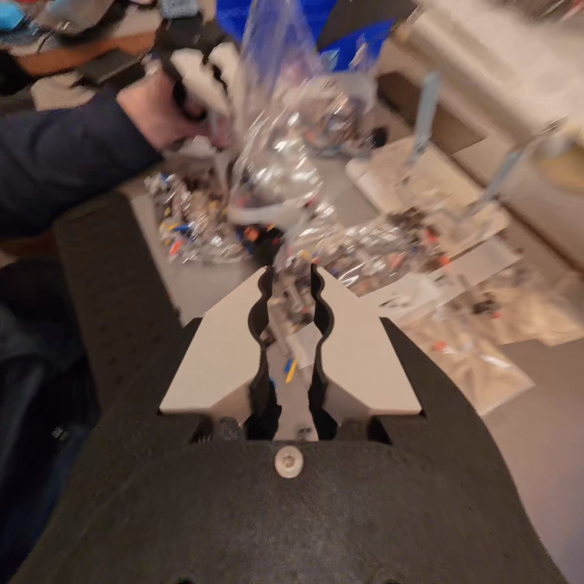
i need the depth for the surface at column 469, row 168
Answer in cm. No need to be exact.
Approximately 43 cm
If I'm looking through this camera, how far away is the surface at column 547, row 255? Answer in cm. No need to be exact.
Approximately 36 cm
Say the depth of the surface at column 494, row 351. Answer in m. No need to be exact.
Approximately 0.28 m
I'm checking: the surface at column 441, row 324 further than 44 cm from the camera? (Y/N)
N
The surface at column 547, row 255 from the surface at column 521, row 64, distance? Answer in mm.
Approximately 270 mm
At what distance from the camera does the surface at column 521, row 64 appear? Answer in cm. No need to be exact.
Approximately 21 cm
